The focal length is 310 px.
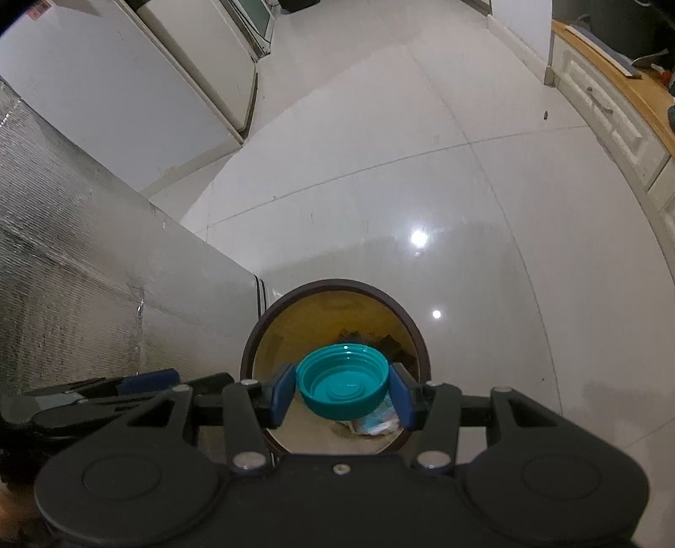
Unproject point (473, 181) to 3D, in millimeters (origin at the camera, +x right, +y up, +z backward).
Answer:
(301, 261, -664)

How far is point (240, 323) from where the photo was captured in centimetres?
60.6

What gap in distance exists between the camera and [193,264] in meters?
0.50

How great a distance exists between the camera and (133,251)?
1.190ft

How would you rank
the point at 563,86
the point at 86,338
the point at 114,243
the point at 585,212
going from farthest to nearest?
the point at 563,86
the point at 585,212
the point at 114,243
the point at 86,338

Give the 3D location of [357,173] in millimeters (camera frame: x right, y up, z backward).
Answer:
(29, 306, -769)

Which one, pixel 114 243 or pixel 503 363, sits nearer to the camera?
pixel 114 243

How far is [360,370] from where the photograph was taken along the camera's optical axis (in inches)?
5.94

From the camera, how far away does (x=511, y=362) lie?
1.729ft

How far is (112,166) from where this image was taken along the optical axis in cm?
86.6

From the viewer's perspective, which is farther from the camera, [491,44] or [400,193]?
[491,44]

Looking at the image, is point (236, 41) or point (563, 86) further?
point (236, 41)

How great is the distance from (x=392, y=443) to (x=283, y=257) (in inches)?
21.71

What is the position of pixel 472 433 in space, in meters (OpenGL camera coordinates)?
(0.236, -0.261, -0.508)

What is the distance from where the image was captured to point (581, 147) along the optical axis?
1.950 feet

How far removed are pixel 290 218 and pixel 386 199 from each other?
24.9 centimetres

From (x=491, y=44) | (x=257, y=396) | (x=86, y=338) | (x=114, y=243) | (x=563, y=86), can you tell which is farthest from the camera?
(x=491, y=44)

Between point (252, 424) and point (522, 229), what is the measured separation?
0.68m

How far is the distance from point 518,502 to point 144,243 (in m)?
0.49

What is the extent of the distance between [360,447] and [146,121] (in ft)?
3.57

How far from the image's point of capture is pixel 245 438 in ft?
0.21

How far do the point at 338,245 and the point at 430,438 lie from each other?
67.0 centimetres

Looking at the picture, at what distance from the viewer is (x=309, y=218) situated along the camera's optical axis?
0.77 meters
